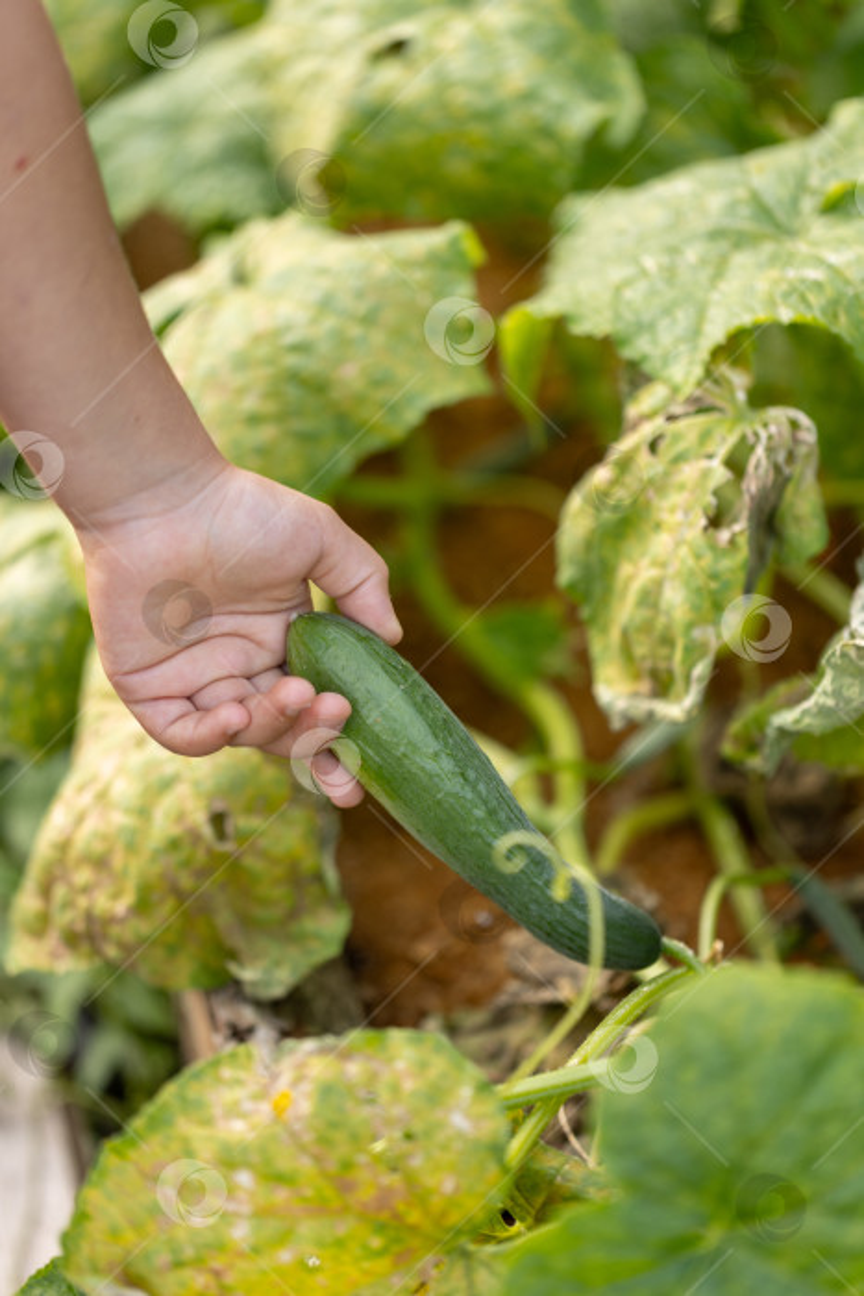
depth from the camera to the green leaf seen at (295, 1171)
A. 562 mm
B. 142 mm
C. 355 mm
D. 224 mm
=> A
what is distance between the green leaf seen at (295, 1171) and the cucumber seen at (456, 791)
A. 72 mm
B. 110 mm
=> B
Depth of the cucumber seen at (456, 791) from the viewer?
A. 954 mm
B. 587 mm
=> B
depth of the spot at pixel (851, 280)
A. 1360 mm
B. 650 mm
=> B
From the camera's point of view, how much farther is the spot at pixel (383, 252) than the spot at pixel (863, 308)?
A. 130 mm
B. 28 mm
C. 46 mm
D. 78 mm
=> A
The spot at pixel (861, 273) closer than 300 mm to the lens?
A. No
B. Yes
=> A
